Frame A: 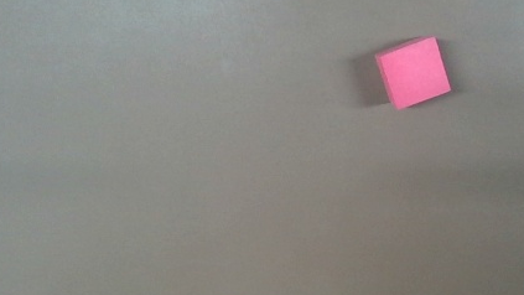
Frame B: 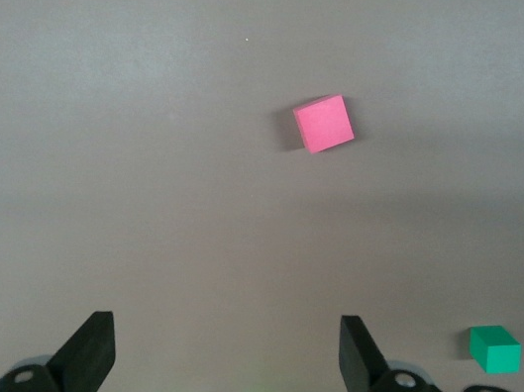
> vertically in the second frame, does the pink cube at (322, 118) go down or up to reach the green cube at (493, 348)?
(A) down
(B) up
(A)
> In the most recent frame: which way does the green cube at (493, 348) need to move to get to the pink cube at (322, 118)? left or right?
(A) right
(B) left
(B)
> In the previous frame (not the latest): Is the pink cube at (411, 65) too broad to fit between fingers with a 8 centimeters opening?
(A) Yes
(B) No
(B)
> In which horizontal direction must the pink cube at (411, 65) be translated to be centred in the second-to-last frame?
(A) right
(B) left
(B)
